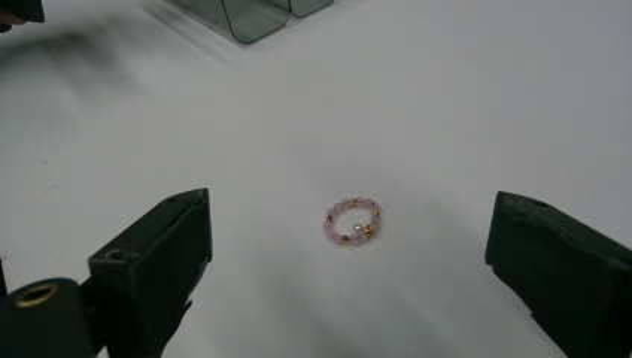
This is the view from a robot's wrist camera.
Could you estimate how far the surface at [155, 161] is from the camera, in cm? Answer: Approx. 20.1cm.
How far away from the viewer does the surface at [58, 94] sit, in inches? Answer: Approx. 10.5in.
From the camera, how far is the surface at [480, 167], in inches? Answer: Approx. 6.6in.
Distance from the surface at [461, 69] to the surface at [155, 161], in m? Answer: Approx. 0.212m.
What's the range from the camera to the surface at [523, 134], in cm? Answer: Approx. 17.8cm.
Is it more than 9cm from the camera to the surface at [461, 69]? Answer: Yes.
